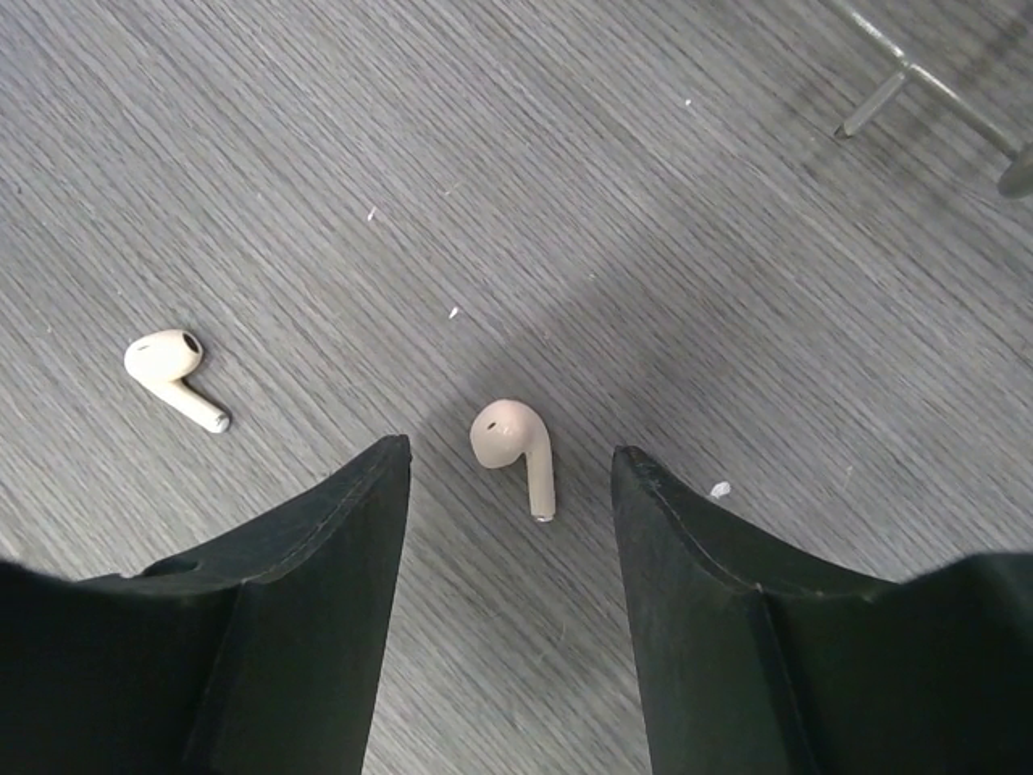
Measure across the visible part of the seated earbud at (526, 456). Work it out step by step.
True size ~ 2.5 cm
Opposite edges: (482, 412), (554, 484)
Size in the image = sqrt((554 - 482)**2 + (484 - 412)**2) = 102 px
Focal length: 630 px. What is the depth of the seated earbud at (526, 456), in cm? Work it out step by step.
Distance = focal length * true size / size in the image = 630 * 2.5 / 102 = 15.4 cm
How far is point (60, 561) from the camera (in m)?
0.18
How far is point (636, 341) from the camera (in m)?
0.16
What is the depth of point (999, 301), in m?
0.14
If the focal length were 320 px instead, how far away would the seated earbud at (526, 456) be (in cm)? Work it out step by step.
Distance = focal length * true size / size in the image = 320 * 2.5 / 102 = 7.8 cm
